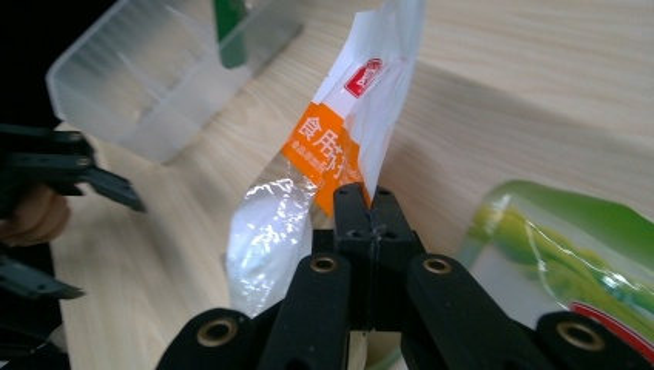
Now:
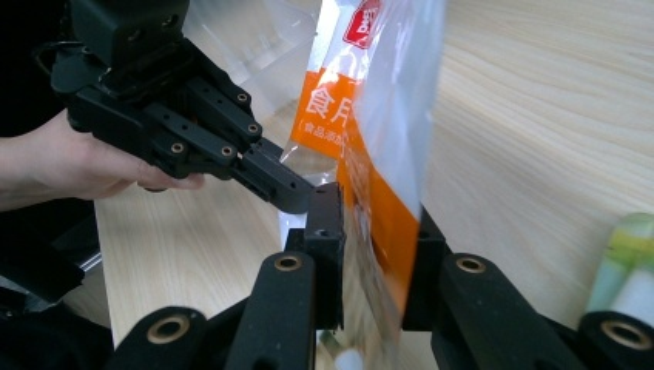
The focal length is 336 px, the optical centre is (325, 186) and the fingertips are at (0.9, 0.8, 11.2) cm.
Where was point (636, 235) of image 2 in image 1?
[494, 208]
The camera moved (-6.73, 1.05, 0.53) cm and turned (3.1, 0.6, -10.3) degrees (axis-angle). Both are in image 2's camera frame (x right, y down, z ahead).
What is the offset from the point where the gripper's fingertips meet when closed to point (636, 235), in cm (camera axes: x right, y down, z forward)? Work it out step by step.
Same point in image 1: (494, 208)
Lens distortion: small
Without the rotation = (494, 208) rotated by (-3.1, -0.6, 10.3) degrees = (483, 256)
Disparity in x = 483 − 636 = -153 px
Pixels from centre = 483 − 325 = 158 px
Depth = (focal length × move right − pixels from centre × move ahead) ÷ disparity = (336 × (-6.73) − 158 × 0.53) ÷ (-153) = (-2261.28 − 83.74) ÷ (-153) = -2345.02 ÷ (-153) = 15.3 cm
Right of the camera ≈ 14.3 cm
Down from the camera ≈ 2.3 cm
From the fingertips = (right, down, depth) − fingertips = (14.3, 2.3, 15.3) − (0.9, 0.8, 11.2) = (13.4, 1.5, 4.1) cm
Is that point where the fingertips would close? no
